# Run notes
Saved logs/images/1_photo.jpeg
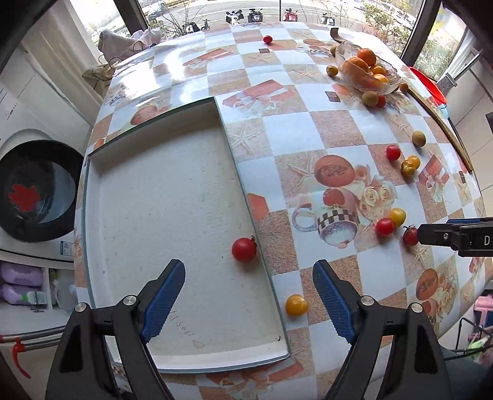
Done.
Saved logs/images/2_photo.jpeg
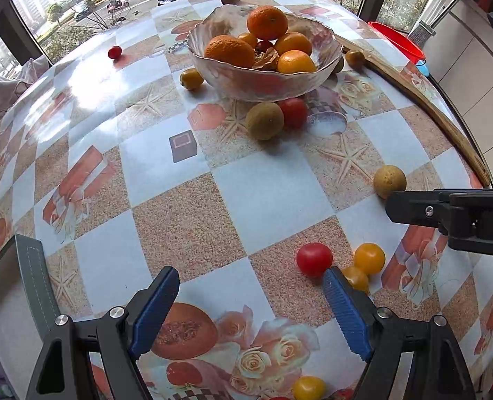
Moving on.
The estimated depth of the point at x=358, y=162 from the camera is 0.152 m.
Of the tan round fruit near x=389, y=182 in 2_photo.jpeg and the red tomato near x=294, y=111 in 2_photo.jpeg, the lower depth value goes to the tan round fruit.
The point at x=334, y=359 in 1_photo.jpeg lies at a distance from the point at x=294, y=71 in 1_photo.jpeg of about 0.419 m.
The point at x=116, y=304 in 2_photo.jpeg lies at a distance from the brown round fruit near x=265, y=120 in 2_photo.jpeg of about 0.169 m.
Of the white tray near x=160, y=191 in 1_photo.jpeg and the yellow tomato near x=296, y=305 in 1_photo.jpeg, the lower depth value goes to the yellow tomato.
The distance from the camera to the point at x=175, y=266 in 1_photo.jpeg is 0.095 m.
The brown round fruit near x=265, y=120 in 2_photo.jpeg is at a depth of 0.138 m.
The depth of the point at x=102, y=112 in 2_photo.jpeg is 0.175 m.
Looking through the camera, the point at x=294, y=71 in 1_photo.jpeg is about 0.256 m away.
